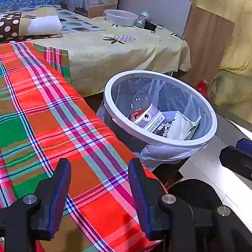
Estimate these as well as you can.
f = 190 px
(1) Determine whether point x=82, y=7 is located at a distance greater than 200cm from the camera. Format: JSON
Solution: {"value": false}
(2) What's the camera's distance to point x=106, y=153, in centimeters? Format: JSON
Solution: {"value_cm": 24.4}
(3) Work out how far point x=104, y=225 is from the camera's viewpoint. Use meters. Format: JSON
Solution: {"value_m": 0.171}
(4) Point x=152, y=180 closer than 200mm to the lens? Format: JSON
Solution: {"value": true}
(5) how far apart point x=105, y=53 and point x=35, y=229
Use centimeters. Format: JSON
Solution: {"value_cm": 74.5}
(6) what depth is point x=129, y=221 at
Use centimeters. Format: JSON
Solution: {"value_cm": 17.9}
